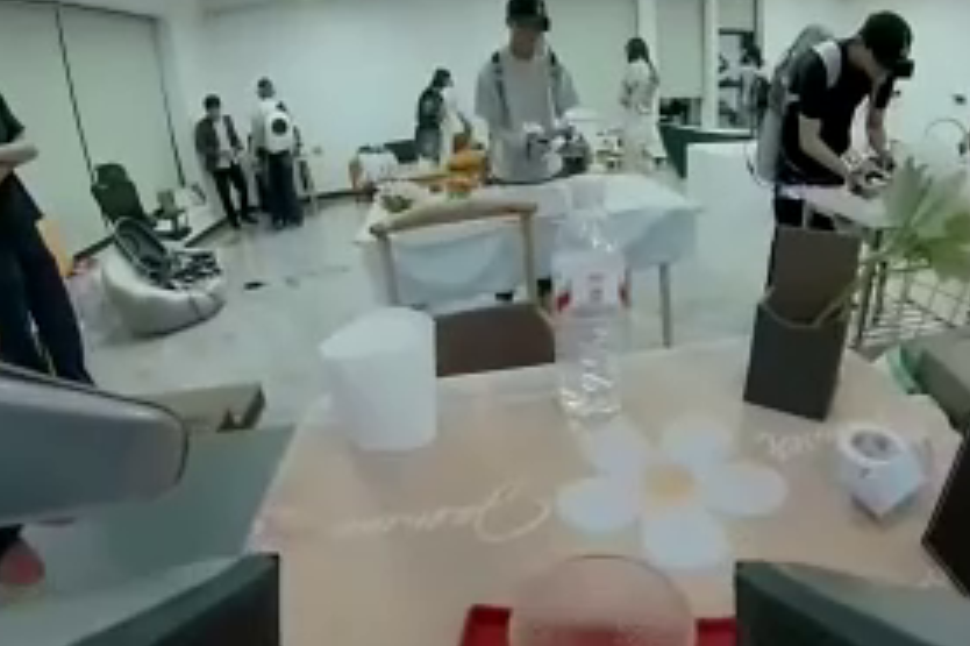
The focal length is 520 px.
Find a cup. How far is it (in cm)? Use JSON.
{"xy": [378, 368], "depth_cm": 44.4}
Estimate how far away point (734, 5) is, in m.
4.672
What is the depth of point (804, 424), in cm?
43.2
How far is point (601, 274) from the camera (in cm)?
42.8
